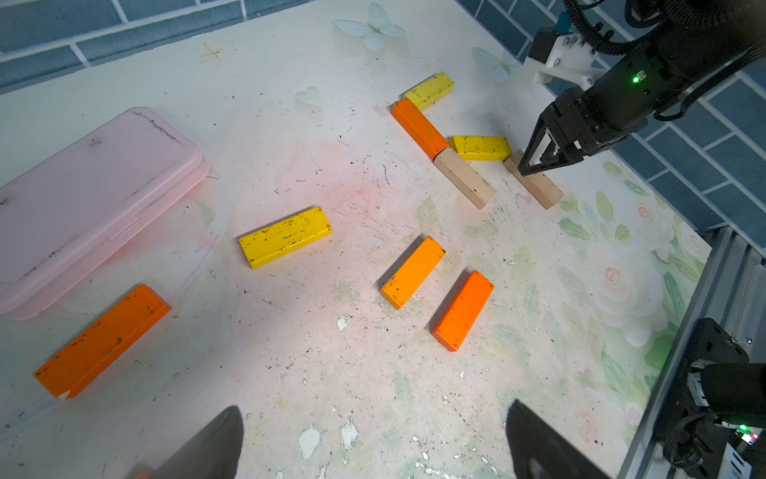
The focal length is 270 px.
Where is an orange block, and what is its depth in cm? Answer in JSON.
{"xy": [102, 339], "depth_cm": 21.6}
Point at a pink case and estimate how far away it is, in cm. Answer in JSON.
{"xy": [95, 194], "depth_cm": 23.5}
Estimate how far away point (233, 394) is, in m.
0.23
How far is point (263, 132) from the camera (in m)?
0.32
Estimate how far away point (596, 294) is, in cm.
35.5
